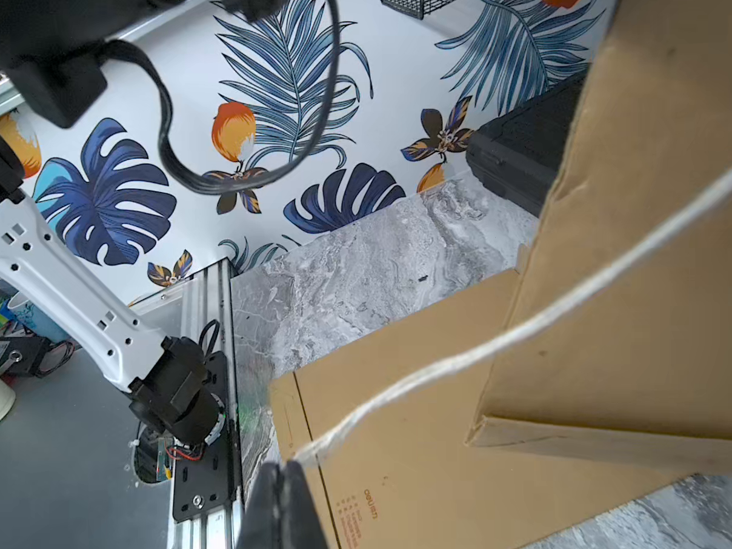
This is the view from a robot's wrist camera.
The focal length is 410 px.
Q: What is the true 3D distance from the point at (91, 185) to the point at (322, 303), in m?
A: 0.398 metres
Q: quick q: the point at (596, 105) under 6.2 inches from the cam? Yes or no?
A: Yes
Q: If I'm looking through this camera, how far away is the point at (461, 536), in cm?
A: 38.0 centimetres
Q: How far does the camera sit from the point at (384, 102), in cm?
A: 65.5 centimetres
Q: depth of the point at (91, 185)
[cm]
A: 55.9 centimetres
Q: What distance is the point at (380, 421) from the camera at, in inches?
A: 18.2 inches
